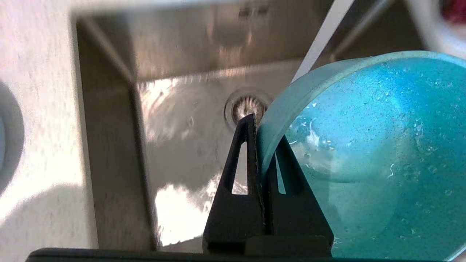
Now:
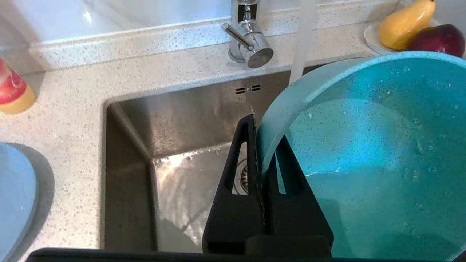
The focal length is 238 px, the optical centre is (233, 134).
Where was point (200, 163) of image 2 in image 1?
[189, 91]
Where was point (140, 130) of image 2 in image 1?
[120, 49]
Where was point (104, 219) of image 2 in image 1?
[88, 159]
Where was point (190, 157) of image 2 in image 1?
[180, 83]
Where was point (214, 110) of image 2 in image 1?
[210, 32]
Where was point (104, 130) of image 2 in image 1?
[76, 51]
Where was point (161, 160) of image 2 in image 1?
[146, 83]
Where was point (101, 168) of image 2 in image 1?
[77, 100]
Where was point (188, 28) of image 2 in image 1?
out of view
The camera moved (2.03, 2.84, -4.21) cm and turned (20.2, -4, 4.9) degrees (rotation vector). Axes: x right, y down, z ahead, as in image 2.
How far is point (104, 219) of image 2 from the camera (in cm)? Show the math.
Match in image 1: (88, 159)
Lens distortion: small
Corrected for the turn = (88, 159) rotated by (-20.2, 4, -4.9) degrees = (102, 261)
Parallax in y = 261 - 219 = 42 px
Pixels from centre = 261 - 134 = 127 px
Depth = (focal length * move down - pixels from centre * move ahead) / parallax = (238 * 2.84 - 127 * (-4.21)) / 42 = (675.92 - (-534.67)) / 42 = 1210.59 / 42 = 28.8 cm
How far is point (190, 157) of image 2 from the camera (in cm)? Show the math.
Match in image 1: (180, 83)
Lens distortion: small
Corrected for the turn = (180, 83) rotated by (-20.2, 4, -4.9) degrees = (197, 172)
Parallax in y = 172 - 157 = 15 px
Pixels from centre = 172 - 134 = 38 px
Depth = (focal length * move down - pixels from centre * move ahead) / parallax = (238 * 2.84 - 38 * (-4.21)) / 15 = (675.92 - (-159.98)) / 15 = 835.9 / 15 = 55.7 cm
